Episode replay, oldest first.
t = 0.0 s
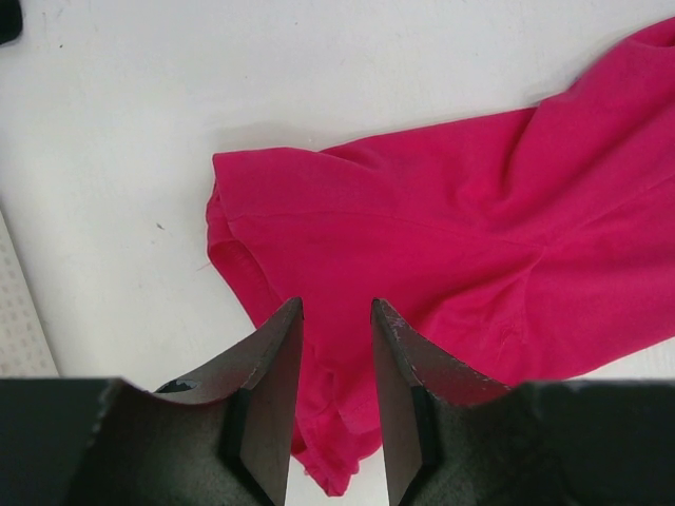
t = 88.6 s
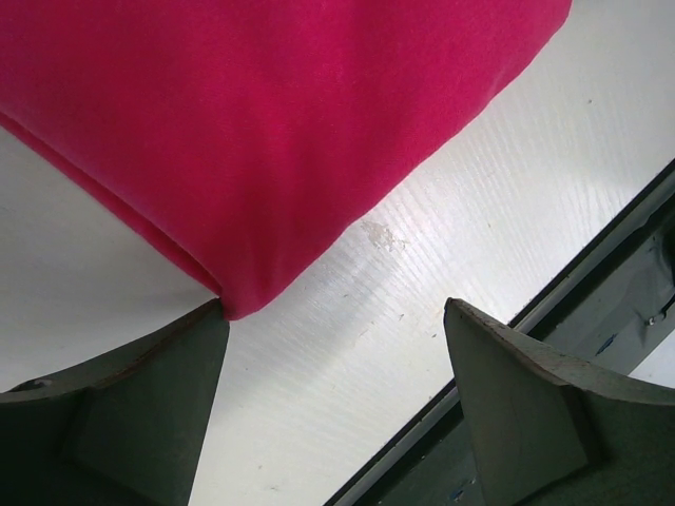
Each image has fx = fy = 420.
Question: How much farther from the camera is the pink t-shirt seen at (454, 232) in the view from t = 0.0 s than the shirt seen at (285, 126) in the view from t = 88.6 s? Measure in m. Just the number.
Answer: 0.149

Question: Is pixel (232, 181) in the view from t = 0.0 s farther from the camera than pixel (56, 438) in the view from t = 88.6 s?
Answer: yes

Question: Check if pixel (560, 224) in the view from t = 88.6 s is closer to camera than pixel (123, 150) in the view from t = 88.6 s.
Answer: no

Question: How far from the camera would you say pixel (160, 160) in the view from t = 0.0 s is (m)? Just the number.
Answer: 0.312

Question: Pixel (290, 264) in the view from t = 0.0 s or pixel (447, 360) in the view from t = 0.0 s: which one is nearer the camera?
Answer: pixel (447, 360) in the view from t = 0.0 s

